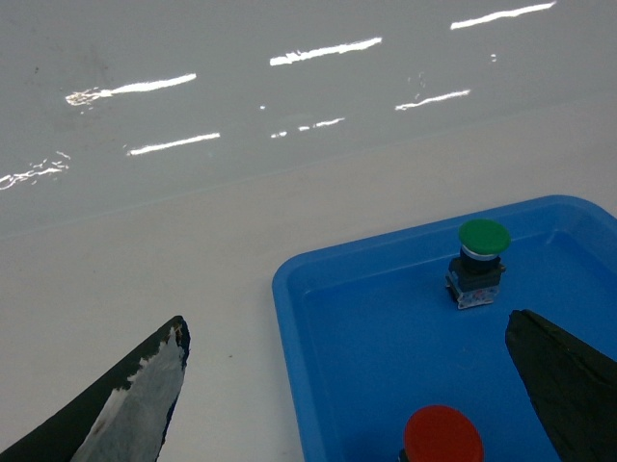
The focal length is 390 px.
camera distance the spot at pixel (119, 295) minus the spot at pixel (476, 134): -166 mm
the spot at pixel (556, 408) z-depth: 85 mm
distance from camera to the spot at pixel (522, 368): 95 mm
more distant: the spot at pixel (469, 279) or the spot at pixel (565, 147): The spot at pixel (565, 147)
